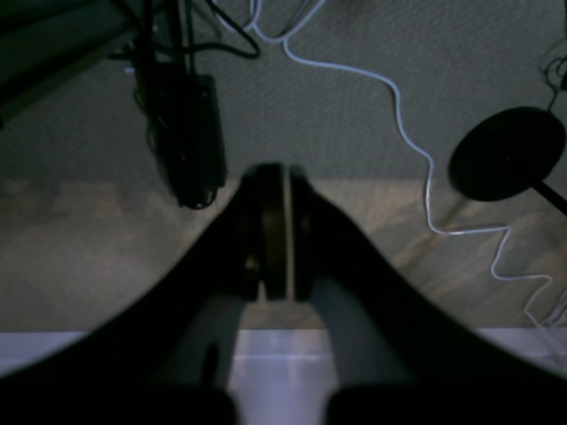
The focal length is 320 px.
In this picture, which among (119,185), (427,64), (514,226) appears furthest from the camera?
(514,226)

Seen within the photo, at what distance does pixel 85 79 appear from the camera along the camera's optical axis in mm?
563

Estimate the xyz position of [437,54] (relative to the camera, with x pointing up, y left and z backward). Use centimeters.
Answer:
(27.7, -26.9, -56.2)

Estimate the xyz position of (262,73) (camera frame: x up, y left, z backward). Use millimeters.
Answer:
(244, 37, -568)

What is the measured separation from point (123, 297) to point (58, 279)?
0.572ft

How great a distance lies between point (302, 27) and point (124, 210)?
54.3 centimetres

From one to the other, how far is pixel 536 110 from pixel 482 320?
0.757m

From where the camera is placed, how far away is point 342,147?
0.669 meters

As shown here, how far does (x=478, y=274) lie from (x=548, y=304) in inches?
13.92

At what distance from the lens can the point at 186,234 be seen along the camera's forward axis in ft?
2.620

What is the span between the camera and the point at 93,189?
0.708 meters

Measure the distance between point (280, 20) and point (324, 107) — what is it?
16.6 centimetres

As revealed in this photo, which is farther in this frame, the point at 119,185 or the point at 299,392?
the point at 299,392

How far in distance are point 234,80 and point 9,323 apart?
1.065 metres

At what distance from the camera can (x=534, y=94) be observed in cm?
61.4

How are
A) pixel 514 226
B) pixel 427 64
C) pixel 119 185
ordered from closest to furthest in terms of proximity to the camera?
pixel 427 64 < pixel 119 185 < pixel 514 226

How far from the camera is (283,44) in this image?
1.777ft

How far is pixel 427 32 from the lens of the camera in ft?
1.768

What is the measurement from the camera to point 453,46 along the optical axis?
1.820 feet

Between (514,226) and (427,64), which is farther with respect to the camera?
(514,226)

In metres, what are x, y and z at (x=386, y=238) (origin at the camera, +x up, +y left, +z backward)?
(-0.067, -0.266, -0.835)

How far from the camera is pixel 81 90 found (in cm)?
57.4

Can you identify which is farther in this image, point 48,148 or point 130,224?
point 130,224
